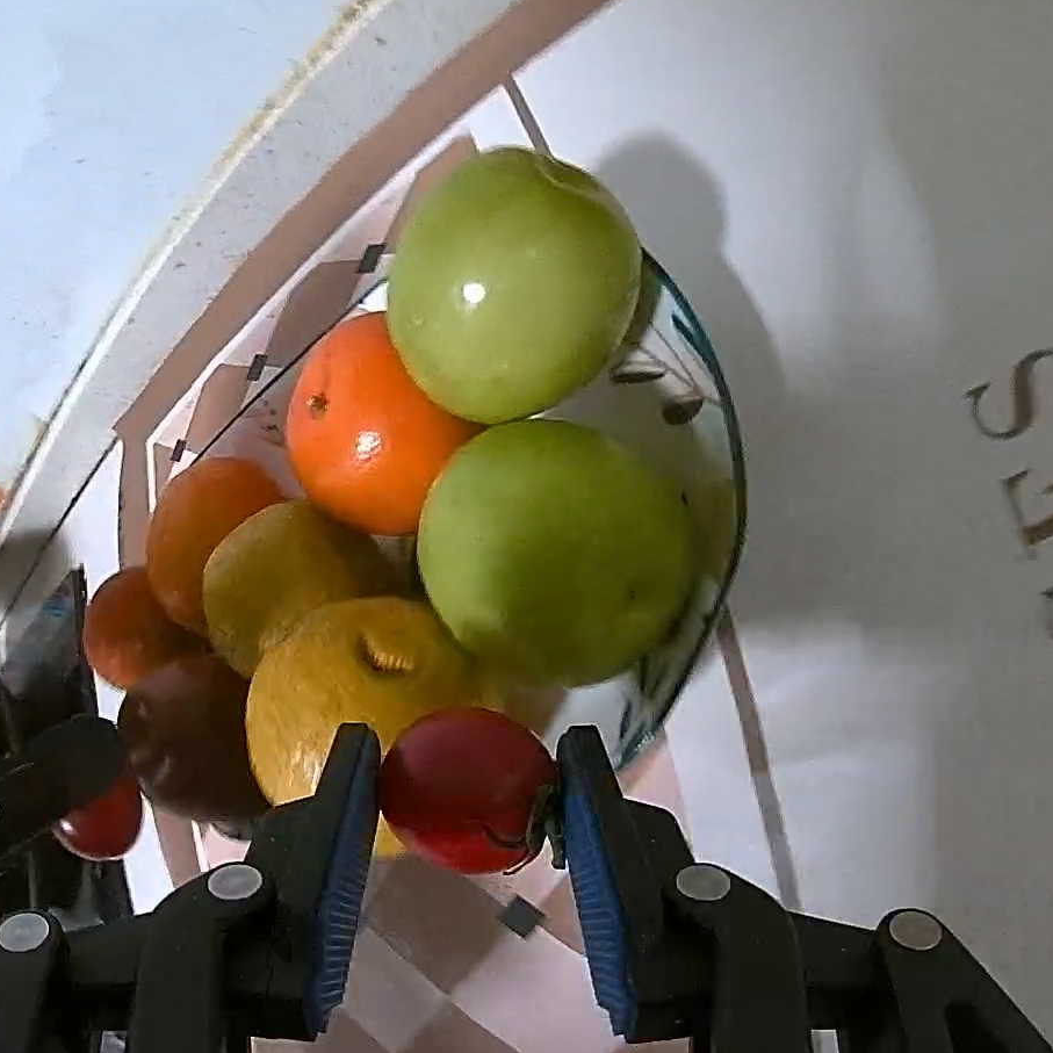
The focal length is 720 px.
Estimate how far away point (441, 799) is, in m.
0.113
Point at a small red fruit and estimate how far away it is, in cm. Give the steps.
Location: (460, 781)
Edge pixels: (442, 865), (488, 710)
Span in pixels = sqrt((488 - 442)^2 + (865 - 710)^2) = 162 px
Physical span ≈ 2.8 cm
Depth = focal length * physical span / span in pixels = 720 * 2.8 / 162 = 12.4 cm
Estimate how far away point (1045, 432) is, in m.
0.112
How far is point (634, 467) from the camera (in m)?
0.133
